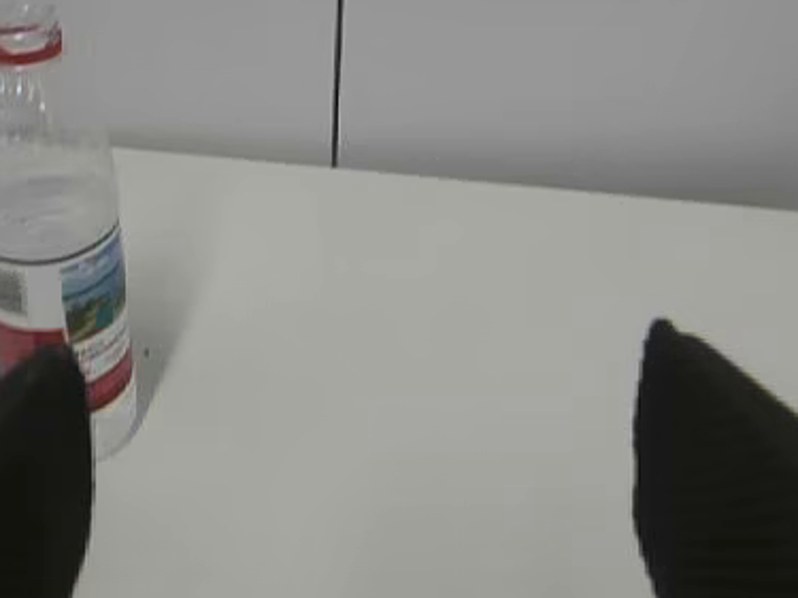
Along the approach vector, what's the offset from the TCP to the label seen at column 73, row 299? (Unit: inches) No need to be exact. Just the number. 11
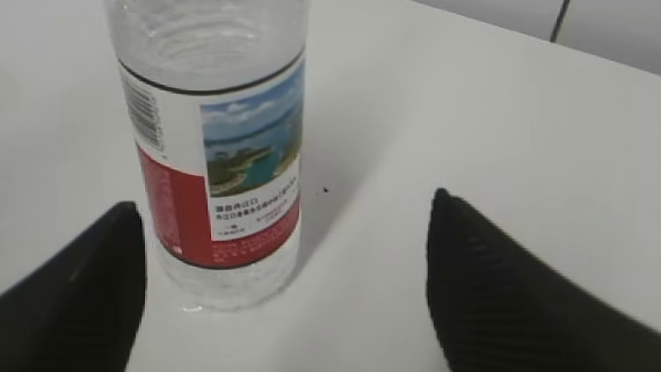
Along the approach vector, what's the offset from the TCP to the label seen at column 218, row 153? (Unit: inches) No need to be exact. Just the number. 2
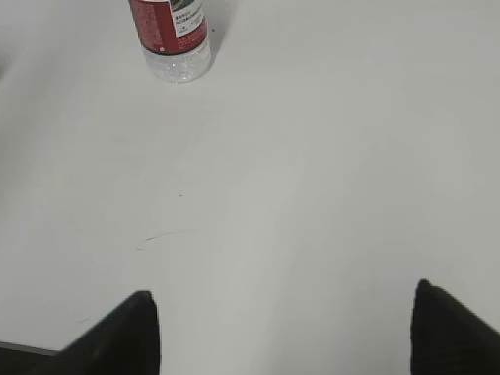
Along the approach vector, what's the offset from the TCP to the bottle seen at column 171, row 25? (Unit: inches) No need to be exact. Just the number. 14
